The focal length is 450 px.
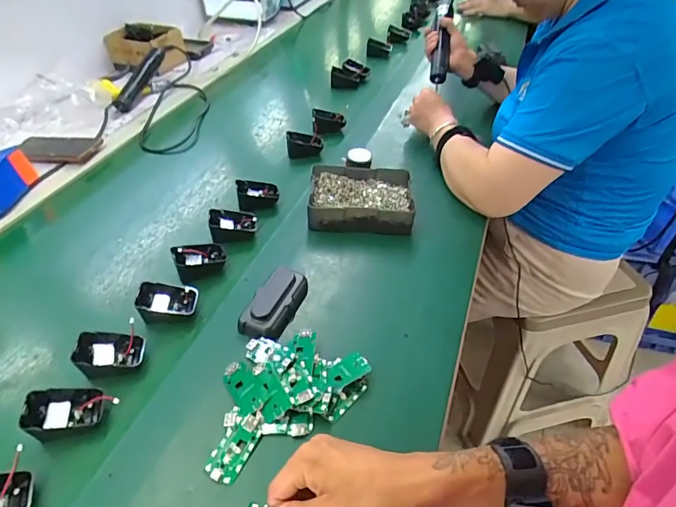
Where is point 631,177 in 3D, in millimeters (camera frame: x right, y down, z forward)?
(462, -120, 714)

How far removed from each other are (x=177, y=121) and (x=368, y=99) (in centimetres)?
46.4

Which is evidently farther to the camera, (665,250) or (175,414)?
(665,250)

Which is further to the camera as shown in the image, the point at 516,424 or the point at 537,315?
the point at 516,424

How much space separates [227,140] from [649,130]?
3.532ft

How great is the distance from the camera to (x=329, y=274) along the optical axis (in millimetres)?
620

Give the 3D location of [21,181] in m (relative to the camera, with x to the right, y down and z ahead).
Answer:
(-0.522, -0.119, 0.748)

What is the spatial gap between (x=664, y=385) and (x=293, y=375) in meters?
0.34

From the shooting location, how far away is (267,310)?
53.8 centimetres

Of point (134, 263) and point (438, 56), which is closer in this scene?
point (134, 263)

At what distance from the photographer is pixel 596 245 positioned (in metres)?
0.79

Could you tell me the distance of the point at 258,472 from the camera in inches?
16.76

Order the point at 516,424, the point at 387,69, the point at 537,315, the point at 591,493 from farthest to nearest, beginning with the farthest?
the point at 387,69 → the point at 516,424 → the point at 537,315 → the point at 591,493

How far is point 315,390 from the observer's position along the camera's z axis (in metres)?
0.47

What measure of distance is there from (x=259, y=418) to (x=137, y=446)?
0.12 metres

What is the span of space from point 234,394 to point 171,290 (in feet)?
0.56

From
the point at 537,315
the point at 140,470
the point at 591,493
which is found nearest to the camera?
the point at 591,493

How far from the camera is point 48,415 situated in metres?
0.46

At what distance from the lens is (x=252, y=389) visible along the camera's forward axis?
480 mm

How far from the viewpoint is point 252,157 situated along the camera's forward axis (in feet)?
4.82

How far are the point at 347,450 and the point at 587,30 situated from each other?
64.8 cm

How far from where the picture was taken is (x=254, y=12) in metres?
1.44

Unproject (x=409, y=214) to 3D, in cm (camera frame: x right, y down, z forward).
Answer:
(10.3, -5.7, 66.0)
